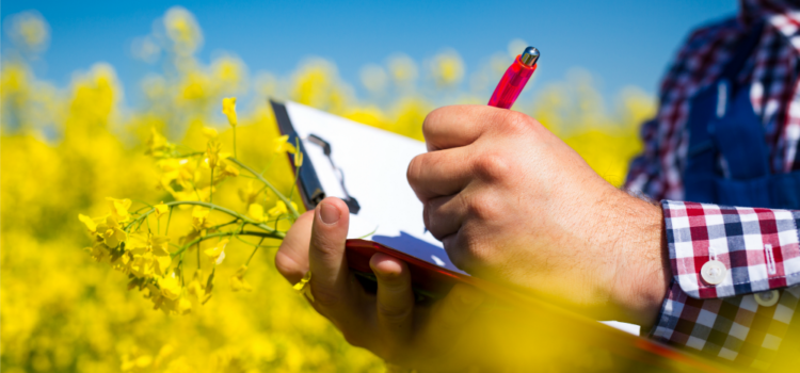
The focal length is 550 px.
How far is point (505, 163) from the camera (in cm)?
24.6
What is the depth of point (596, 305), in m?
0.250
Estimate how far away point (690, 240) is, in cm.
25.3
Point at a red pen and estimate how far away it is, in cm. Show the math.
Location: (515, 79)
Edge pixels: (496, 106), (536, 48)
Span in the image = sqrt((536 - 496)**2 + (106 - 48)**2) = 70 px
Actual span ~ 3.3 cm
Depth = focal length * actual span / span in the image = 550 * 3.3 / 70 = 25.9 cm
